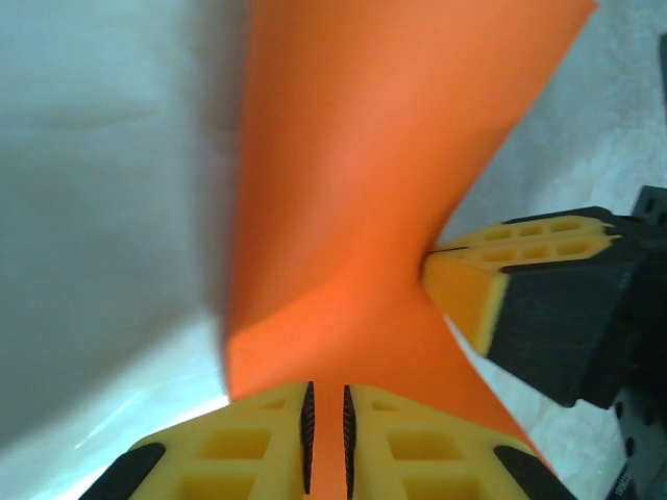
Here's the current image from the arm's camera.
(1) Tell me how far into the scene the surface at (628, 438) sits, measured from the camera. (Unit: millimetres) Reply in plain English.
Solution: The distance between the lens and the surface at (628, 438) is 132 mm.
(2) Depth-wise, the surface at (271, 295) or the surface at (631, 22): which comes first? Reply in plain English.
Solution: Looking at the surface at (271, 295) and the surface at (631, 22), what sits nearer the lens is the surface at (271, 295).
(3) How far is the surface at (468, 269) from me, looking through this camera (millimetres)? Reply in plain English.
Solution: Along the camera's viewing axis, the surface at (468, 269) is 144 mm out.
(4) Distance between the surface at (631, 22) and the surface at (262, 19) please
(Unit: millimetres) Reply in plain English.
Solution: Going straight from the surface at (631, 22) to the surface at (262, 19) covers 318 mm.
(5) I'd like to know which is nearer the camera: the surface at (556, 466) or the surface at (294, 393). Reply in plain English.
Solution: Between the surface at (294, 393) and the surface at (556, 466), the nearer to the camera turns out to be the surface at (294, 393).
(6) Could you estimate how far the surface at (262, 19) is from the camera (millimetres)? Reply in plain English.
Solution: Measured from the camera, the surface at (262, 19) is 115 mm away.
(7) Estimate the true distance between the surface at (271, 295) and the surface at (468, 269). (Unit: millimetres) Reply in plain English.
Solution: A straight line from the surface at (271, 295) to the surface at (468, 269) would be 69 mm long.
